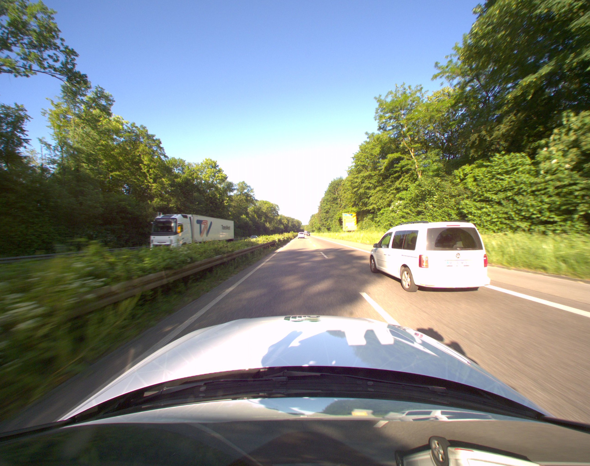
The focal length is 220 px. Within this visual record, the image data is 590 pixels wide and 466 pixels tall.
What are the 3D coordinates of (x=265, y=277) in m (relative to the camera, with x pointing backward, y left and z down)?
(-7.76, 1.19, 1.58)

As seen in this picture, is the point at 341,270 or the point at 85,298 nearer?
the point at 85,298

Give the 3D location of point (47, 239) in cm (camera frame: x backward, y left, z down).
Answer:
(-1639, 1867, 60)

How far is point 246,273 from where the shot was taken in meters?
8.53

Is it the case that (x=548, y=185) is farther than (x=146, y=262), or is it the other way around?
(x=548, y=185)

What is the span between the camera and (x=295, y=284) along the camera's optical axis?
6.73m

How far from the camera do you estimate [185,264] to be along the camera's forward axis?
5.54 meters

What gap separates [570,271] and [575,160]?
21.6ft

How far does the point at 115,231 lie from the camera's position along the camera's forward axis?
2317cm

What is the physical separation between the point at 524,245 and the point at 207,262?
1213 cm

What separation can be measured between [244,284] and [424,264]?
15.8 ft

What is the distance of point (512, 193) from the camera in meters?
12.4

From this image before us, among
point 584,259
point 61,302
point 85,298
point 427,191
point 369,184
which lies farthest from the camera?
point 369,184

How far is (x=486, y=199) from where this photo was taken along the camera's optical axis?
47.7 ft

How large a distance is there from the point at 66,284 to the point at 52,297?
252 millimetres

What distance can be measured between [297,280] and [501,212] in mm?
13432

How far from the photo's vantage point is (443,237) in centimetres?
449

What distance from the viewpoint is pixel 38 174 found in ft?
57.4

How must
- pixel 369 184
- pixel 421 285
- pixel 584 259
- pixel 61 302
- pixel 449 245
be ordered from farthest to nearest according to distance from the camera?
1. pixel 369 184
2. pixel 584 259
3. pixel 421 285
4. pixel 449 245
5. pixel 61 302

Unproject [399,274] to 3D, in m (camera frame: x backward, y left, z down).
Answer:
(-6.20, -2.82, 1.18)

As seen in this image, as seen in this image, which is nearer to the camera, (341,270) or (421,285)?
(421,285)

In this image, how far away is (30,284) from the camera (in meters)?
2.46

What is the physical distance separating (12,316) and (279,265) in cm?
862
